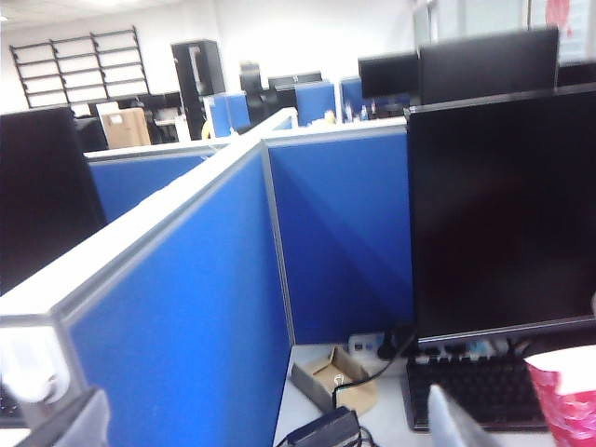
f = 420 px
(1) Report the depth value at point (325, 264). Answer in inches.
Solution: 34.4 inches
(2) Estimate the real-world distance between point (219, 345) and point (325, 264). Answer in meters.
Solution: 0.412 meters
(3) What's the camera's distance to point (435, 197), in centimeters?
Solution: 59.4 centimeters
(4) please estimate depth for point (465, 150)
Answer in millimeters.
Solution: 574 millimeters
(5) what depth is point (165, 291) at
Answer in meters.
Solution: 0.365 meters
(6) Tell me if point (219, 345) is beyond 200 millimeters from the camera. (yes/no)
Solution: Yes
